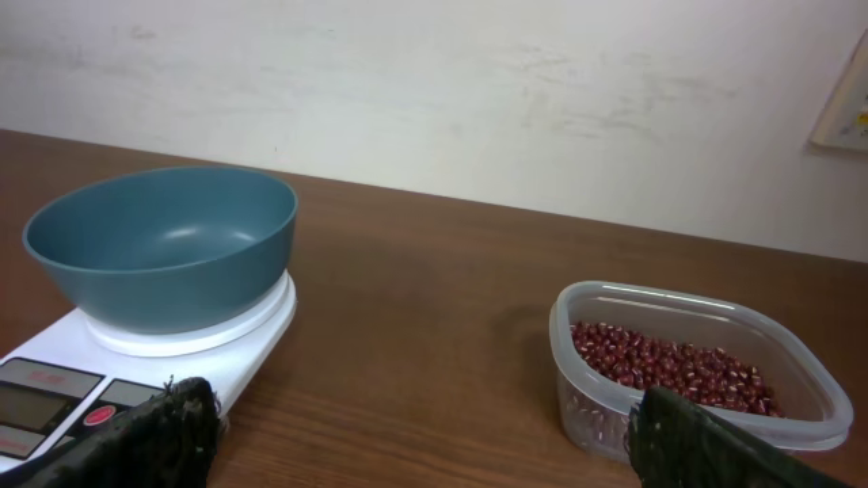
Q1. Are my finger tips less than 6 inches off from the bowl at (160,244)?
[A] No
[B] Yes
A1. A

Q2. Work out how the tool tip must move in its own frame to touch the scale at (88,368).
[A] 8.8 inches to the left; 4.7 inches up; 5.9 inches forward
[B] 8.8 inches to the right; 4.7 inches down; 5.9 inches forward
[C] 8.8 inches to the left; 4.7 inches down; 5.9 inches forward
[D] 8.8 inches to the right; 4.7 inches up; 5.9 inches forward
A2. C

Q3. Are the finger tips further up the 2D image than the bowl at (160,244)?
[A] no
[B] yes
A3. A

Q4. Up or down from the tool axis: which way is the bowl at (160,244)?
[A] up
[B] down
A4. B

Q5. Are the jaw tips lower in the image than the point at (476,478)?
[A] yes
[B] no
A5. B

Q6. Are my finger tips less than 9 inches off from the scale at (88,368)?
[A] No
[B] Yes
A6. A

